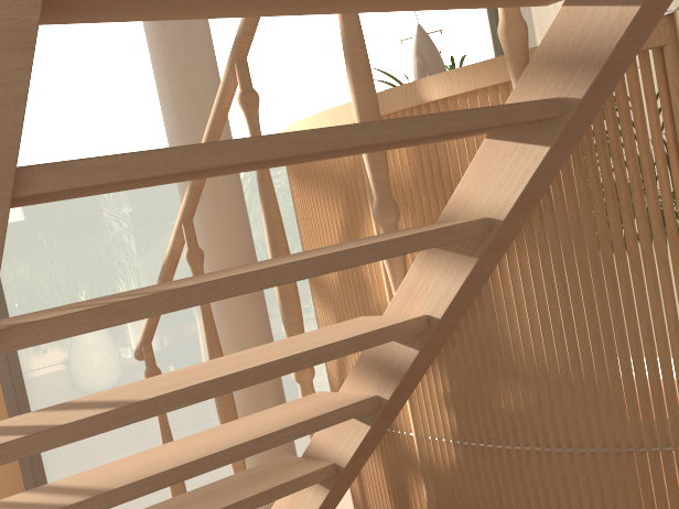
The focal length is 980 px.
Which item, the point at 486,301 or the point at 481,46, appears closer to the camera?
the point at 486,301

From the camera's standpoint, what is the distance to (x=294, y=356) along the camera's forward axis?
1689 mm

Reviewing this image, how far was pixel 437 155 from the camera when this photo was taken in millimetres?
2013

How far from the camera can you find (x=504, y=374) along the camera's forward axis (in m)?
1.98

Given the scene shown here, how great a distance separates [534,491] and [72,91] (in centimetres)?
342

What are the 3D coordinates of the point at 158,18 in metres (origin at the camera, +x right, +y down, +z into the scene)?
(-0.20, -0.26, 1.10)

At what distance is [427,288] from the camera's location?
1853mm

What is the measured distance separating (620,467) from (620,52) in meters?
0.83

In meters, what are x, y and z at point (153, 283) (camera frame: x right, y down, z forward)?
(-0.91, 0.14, 4.88)

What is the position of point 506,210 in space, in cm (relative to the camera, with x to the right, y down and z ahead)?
(28, -7, 165)

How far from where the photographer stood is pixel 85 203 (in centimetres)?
471

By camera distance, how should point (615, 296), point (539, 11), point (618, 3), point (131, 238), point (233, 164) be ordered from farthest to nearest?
point (539, 11) → point (131, 238) → point (615, 296) → point (618, 3) → point (233, 164)

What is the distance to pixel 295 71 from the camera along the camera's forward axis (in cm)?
545

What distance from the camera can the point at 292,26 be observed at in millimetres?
5450

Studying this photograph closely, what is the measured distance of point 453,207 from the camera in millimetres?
1753

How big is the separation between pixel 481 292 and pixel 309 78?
12.1 ft

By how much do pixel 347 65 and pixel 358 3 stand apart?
713 millimetres

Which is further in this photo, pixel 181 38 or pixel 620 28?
pixel 181 38

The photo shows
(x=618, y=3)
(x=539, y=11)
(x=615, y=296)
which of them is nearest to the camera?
(x=618, y=3)

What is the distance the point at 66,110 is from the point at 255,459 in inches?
89.2

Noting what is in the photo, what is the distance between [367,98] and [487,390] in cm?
65

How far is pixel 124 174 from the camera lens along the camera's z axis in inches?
42.7

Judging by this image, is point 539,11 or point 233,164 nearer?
point 233,164
